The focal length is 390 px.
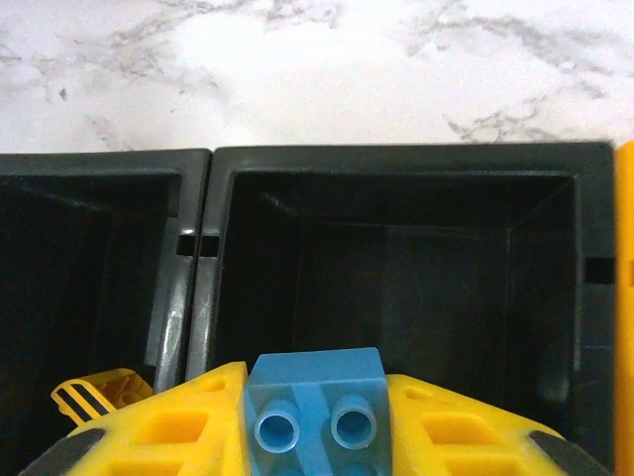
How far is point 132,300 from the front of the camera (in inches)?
8.78

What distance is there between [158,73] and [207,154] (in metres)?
0.149

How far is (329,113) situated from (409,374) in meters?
0.139

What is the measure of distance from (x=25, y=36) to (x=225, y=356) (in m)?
0.308

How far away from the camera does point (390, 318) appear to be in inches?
7.22

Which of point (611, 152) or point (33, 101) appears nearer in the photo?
point (611, 152)

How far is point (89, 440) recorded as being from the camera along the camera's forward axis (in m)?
0.061

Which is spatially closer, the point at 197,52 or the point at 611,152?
the point at 611,152

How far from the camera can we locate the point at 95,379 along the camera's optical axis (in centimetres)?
19.1

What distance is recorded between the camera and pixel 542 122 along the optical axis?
18.1 cm

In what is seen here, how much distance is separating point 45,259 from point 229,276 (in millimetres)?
124

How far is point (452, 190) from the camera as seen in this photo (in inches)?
4.93

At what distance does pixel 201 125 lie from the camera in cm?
23.2

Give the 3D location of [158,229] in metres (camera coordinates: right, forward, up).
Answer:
(-0.092, 0.225, 0.007)

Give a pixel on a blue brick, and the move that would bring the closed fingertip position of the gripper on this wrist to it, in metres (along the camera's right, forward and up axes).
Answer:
(316, 396), offset (-0.001, -0.015, 0.005)

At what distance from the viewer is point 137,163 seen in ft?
0.466

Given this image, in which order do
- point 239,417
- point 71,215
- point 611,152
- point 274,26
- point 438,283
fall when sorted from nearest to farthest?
1. point 239,417
2. point 611,152
3. point 438,283
4. point 71,215
5. point 274,26

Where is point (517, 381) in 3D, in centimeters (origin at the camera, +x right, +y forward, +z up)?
(7.7, 14.8, -5.3)
